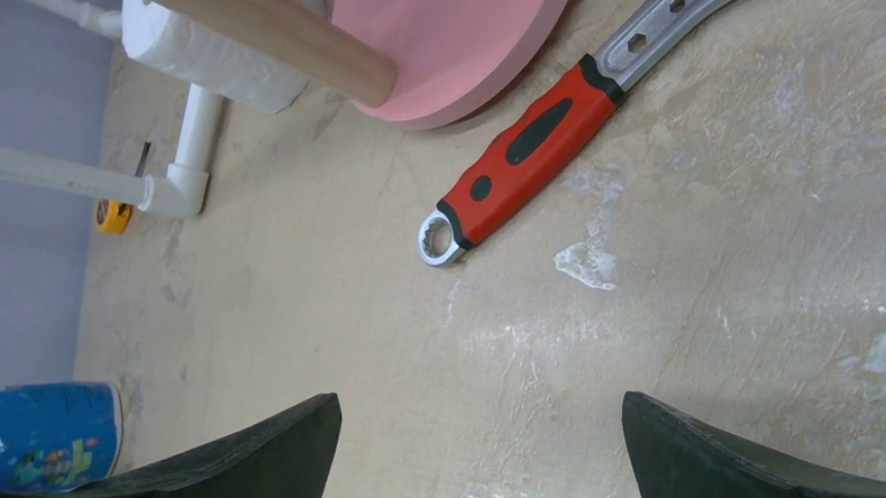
1. State the lateral offset of the pink board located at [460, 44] with respect to the gripper tips. Measure in cm. Count right as positive.
-0.8
2. What's the left-right separation from the fingertips to the red-handled wrench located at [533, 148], in cm? Positive means right.
+2.7
3. What's the approach distance from the fingertips to the red-handled wrench, in cm?
12.7
4. Does the TCP fall short of the pink board after 40 centimeters along its heading?
no
